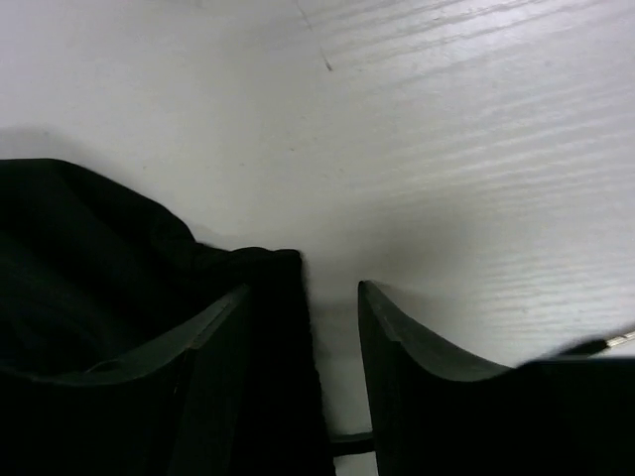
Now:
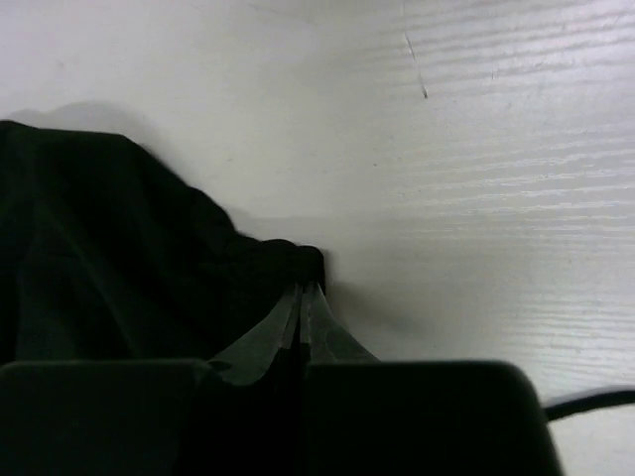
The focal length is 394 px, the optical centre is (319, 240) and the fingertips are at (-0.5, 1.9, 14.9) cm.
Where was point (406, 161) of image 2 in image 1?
[322, 141]
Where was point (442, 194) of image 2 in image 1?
[363, 171]
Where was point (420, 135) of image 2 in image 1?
[331, 112]
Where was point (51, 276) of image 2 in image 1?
out of view
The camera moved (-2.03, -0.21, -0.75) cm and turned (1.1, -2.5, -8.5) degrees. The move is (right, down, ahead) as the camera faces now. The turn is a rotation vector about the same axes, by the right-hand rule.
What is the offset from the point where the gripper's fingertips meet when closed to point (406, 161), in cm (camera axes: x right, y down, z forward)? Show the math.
Match in image 1: (322, 141)
Lens distortion: small
With the camera's turn undone = (322, 141) rotated by (-1.1, 2.5, 8.5) degrees = (353, 152)
Shift in x = 353 - 406 = -53 px
Pixels from centre = 353 - 319 = 34 px
Depth = (focal length * move right - pixels from centre * move ahead) / shift = (394 * (-2.03) - 34 * (-0.75)) / (-53) = (-799.82 - (-25.5)) / (-53) = -774.32 / (-53) = 14.6 cm
Right of the camera = (x - centre x) * depth / focal length = (406 - 319) * 14.6 / 394 = 3.2 cm
Down from the camera = (y - centre y) * depth / focal length = (161 - 240) * 14.6 / 394 = -2.9 cm
Offset = (right, down, depth) - fingertips = (3.2, -2.9, 14.6) - (-0.5, 1.9, 14.9) = (3.7, -4.8, -0.3) cm
Between the fingers? no
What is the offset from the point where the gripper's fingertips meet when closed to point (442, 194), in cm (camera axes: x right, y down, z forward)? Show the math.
Match in image 1: (363, 171)
Lens distortion: small
With the camera's turn undone = (363, 171) rotated by (-1.1, 2.5, 8.5) degrees = (389, 187)
Shift in x = 389 - 442 = -53 px
Pixels from centre = 389 - 319 = 70 px
Depth = (focal length * move right - pixels from centre * move ahead) / shift = (394 * (-2.03) - 70 * (-0.75)) / (-53) = (-799.82 - (-52.5)) / (-53) = -747.32 / (-53) = 14.1 cm
Right of the camera = (x - centre x) * depth / focal length = (442 - 319) * 14.1 / 394 = 4.4 cm
Down from the camera = (y - centre y) * depth / focal length = (194 - 240) * 14.1 / 394 = -1.6 cm
Offset = (right, down, depth) - fingertips = (4.4, -1.6, 14.1) - (-0.5, 1.9, 14.9) = (4.9, -3.5, -0.8) cm
Between the fingers? no
